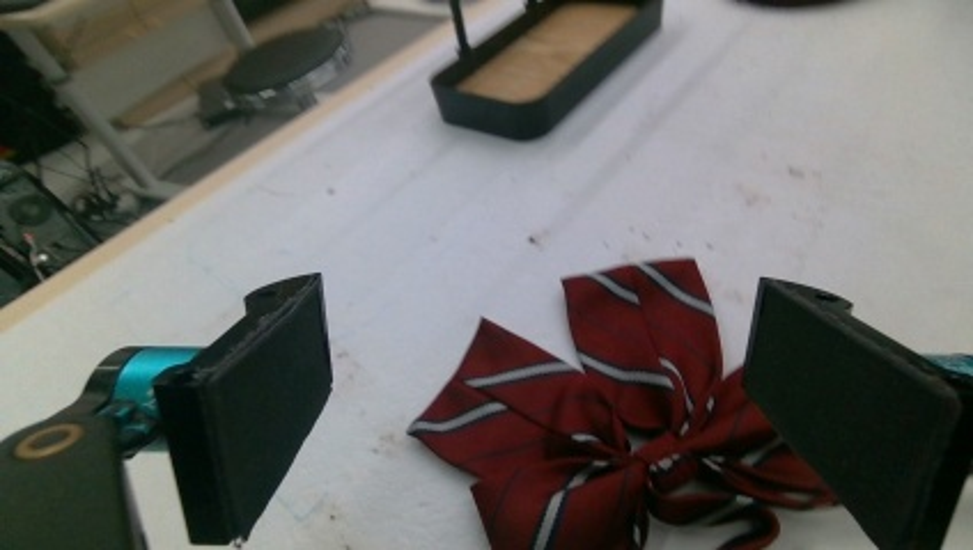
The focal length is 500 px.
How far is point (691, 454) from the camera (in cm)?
16.5
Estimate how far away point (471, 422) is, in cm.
20.0
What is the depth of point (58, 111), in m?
1.99
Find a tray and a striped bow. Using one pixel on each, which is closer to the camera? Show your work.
Tray: pixel (517, 79), depth ≈ 38.1 cm
Striped bow: pixel (531, 420), depth ≈ 19.6 cm
Comparison: 19.6 < 38.1
Closer: striped bow
